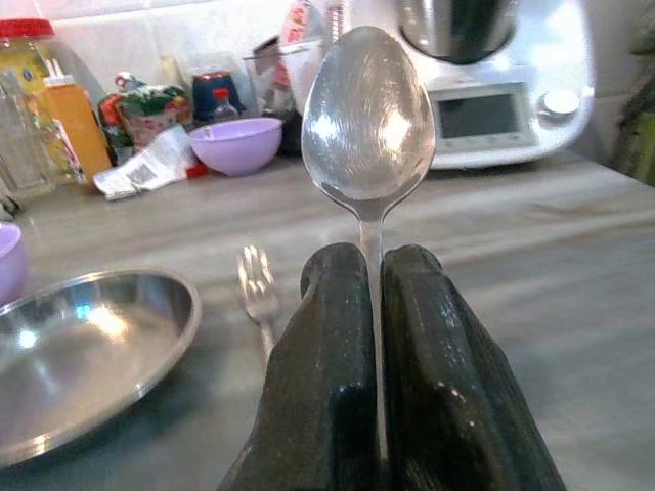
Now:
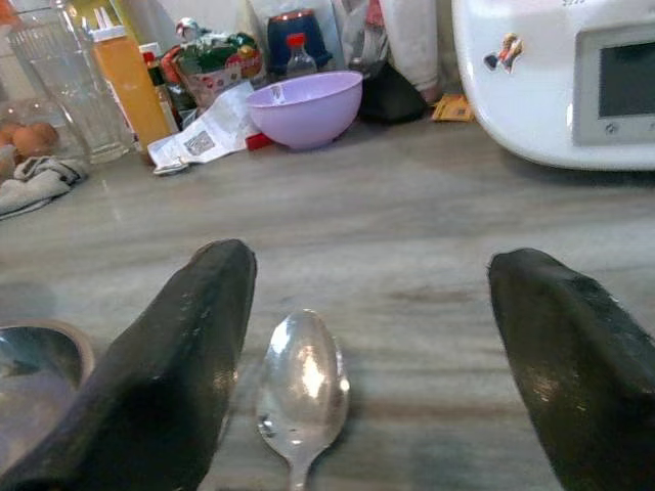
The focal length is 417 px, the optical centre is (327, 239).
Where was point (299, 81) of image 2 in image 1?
[226, 124]
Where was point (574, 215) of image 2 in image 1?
[435, 193]
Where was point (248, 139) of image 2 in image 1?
[187, 170]
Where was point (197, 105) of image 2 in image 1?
[133, 144]
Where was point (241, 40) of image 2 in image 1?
[174, 92]
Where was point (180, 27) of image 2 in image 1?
[120, 79]
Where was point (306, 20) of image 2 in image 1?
[226, 80]
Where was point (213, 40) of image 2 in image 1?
[152, 90]
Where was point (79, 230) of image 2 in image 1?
[58, 242]
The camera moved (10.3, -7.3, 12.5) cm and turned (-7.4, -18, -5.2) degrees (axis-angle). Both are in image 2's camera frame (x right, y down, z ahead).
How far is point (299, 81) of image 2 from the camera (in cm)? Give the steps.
In image 1: (226, 124)
Lens distortion: small
Without the rotation = (226, 124) rotated by (7.4, 18, 5.2) degrees = (371, 64)
Disparity in x = 371 - 299 = 72 px
Pixels from centre = 371 - 327 = 44 px
Depth = (focal length × move right - pixels from centre × move ahead) / disparity = (417 × 10.3 - 44 × 12.5) / 72 = (4295.1 - 550) / 72 = 3745.1 / 72 = 52.0 cm
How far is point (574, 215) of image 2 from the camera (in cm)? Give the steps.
In image 1: (435, 193)
Lens distortion: small
Without the rotation = (435, 193) rotated by (7.4, 18, 5.2) degrees = (605, 144)
Disparity in y = 144 - 215 = -71 px
Pixels from centre = 144 - 239 = -95 px
Depth = (focal length × move down - pixels from centre × move ahead) / disparity = (417 × (-7.3) - (-95) × 12.5) / (-71) = (-3044.1 - (-1187.5)) / (-71) = -1856.6 / (-71) = 26.1 cm
